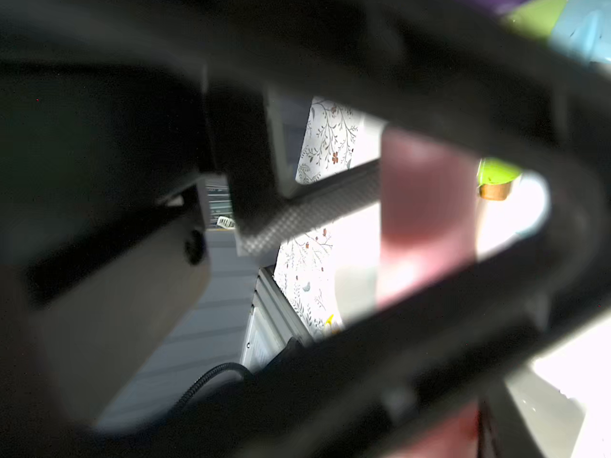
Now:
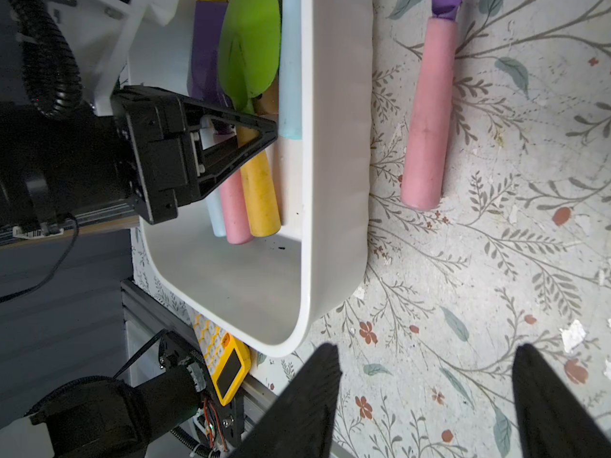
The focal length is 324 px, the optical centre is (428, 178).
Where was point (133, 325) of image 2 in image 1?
[259, 313]
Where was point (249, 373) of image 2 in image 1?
hidden
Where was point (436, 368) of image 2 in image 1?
out of view
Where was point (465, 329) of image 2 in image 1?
out of view
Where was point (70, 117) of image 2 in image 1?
moved
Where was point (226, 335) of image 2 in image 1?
hidden
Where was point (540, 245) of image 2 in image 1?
out of view
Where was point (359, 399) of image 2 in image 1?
out of view
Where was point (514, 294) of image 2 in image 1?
out of view
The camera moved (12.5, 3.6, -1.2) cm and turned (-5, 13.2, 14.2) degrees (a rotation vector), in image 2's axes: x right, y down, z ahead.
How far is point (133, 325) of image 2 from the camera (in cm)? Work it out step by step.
Match in image 1: (259, 313)
Lens distortion: small, but non-square pixels can throw off triangulation
Depth ≈ 56.7 cm
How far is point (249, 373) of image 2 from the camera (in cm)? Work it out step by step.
Match in image 1: hidden, so can't triangulate
Depth ≈ 36.4 cm
